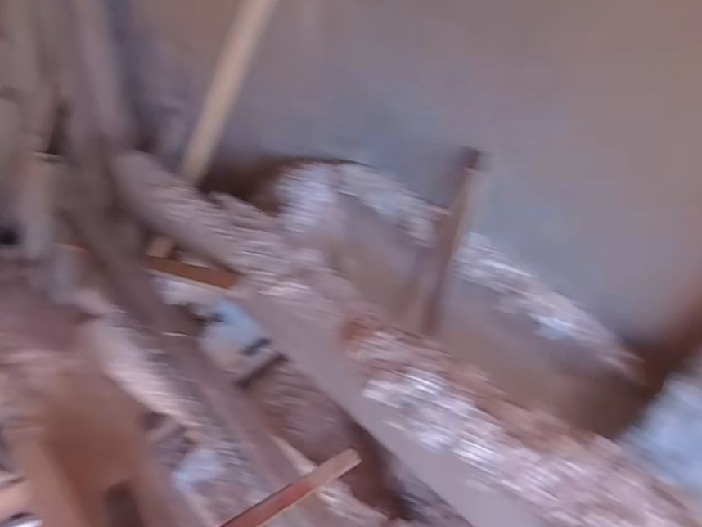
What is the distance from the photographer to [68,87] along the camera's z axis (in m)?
1.20

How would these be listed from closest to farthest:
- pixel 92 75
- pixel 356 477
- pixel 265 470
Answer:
1. pixel 265 470
2. pixel 356 477
3. pixel 92 75

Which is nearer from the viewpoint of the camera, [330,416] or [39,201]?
[330,416]

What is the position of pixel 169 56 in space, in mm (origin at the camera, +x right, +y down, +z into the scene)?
(-463, -527, 1242)

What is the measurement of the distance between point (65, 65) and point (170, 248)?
510mm

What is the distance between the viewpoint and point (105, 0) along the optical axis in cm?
116.6

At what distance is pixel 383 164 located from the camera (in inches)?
38.83

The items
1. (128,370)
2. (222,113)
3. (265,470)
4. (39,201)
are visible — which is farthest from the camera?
(39,201)

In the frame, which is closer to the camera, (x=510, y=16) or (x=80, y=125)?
(x=510, y=16)

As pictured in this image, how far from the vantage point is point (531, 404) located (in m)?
0.93

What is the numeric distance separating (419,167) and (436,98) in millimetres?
144

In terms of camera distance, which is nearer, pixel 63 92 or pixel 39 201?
pixel 63 92

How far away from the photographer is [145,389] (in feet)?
2.82

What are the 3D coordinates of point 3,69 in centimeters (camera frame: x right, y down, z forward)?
(-95.1, -53.0, 133.3)

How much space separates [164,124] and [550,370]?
3.691ft

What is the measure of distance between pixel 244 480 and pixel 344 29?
0.80 metres

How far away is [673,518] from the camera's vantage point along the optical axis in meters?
0.52

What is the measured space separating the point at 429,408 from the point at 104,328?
1.872 ft

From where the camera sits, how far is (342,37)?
92.4 cm

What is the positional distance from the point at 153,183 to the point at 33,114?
650 mm

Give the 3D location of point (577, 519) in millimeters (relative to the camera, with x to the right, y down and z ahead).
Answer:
(241, 272, 518)

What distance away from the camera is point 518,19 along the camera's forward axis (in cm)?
96.3

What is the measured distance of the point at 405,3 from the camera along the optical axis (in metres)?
0.95
